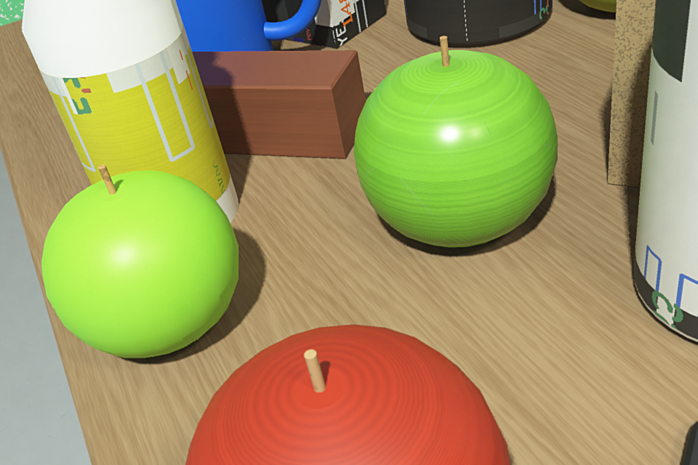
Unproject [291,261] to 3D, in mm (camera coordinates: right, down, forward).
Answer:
(-23, 12, 305)

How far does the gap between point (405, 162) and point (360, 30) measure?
0.233 meters

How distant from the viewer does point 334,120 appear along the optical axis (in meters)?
0.345

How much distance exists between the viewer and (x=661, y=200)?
22.1cm

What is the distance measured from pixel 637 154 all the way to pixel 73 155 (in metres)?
0.279

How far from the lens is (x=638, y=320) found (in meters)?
0.251

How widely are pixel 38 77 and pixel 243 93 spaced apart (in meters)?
0.214

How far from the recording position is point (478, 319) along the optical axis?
26.3 cm

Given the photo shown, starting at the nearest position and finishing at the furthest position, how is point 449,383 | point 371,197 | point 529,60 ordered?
1. point 449,383
2. point 371,197
3. point 529,60

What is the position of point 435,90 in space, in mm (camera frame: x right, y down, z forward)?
(29, -47, 256)

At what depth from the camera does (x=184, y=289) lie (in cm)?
24.3

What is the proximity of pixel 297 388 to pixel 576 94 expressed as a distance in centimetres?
26.1

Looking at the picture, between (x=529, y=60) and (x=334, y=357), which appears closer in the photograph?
(x=334, y=357)

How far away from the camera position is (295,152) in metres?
0.364

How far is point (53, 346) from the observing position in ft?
4.508

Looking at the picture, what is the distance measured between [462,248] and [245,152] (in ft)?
0.431

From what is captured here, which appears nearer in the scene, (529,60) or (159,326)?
(159,326)

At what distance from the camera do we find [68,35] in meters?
0.262

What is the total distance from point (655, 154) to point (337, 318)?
0.395 feet

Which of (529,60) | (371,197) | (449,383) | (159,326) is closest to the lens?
(449,383)

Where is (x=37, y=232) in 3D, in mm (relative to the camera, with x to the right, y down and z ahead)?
(-143, 0, 352)

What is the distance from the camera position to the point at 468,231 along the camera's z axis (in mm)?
265
